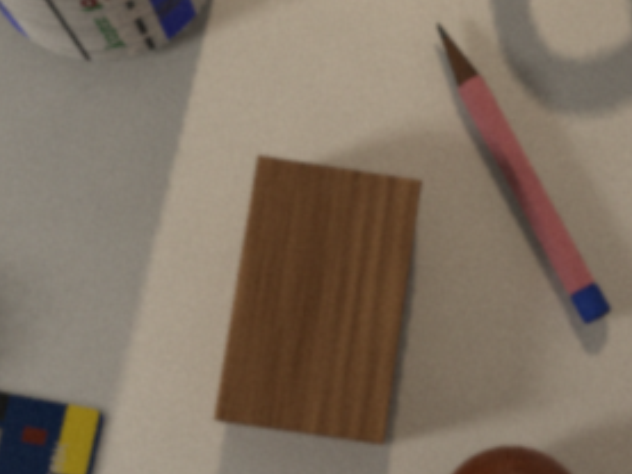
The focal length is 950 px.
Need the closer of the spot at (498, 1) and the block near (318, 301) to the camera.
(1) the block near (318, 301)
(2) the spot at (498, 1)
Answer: 1
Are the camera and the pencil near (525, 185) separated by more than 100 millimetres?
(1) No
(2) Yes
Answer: 2
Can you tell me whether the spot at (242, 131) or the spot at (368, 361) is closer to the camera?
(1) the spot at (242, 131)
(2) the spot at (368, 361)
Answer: 2
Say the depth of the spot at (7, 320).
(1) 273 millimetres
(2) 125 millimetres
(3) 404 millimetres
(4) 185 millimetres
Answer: 1
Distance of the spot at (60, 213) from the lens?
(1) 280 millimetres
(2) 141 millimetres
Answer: 1
